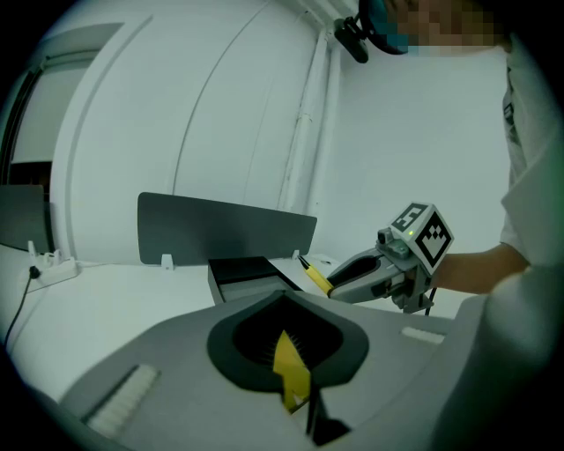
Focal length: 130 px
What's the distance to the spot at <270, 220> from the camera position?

570 mm.

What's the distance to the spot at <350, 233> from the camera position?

846 mm.

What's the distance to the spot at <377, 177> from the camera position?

721 mm.

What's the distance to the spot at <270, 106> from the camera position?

547 mm.

